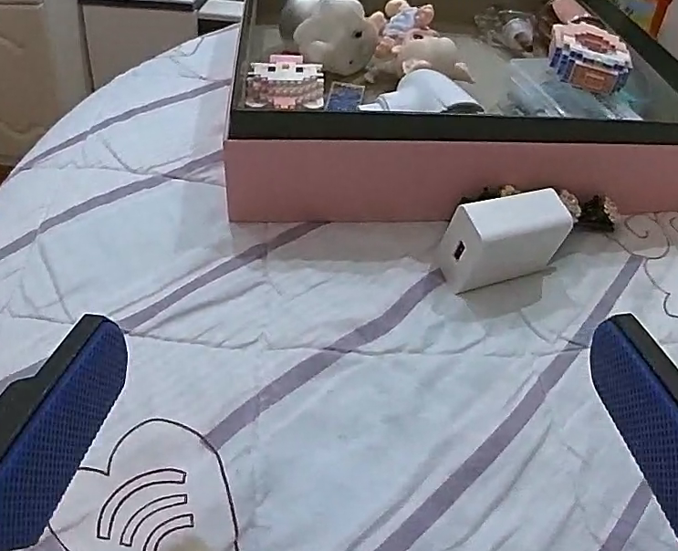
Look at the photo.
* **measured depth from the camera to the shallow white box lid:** not in the image
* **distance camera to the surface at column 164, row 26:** 112 centimeters
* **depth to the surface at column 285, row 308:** 22 centimeters
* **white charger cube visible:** YES
